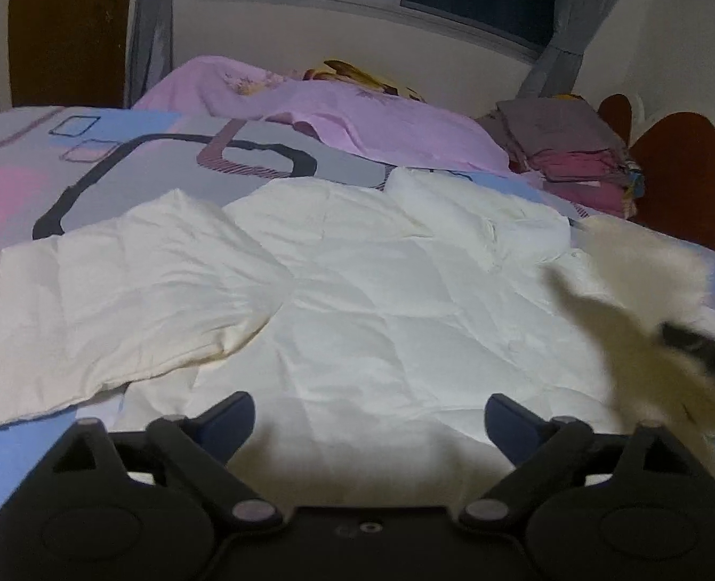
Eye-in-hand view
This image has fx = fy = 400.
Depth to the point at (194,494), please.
Around 6.5 centimetres.
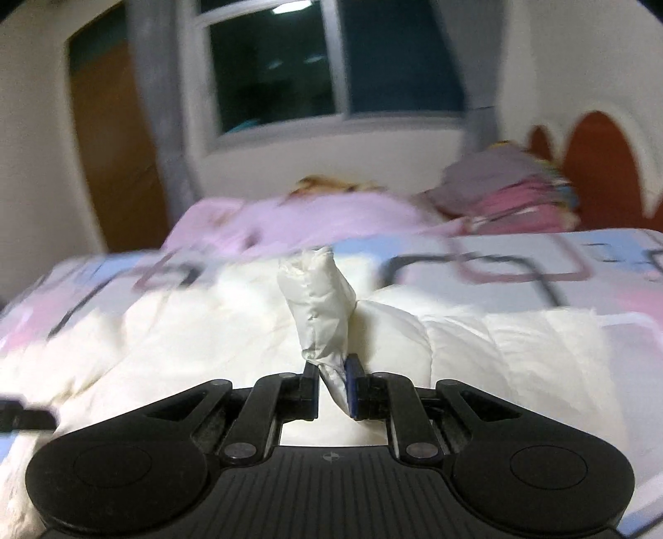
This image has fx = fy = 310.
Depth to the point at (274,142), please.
Around 171.7 centimetres.
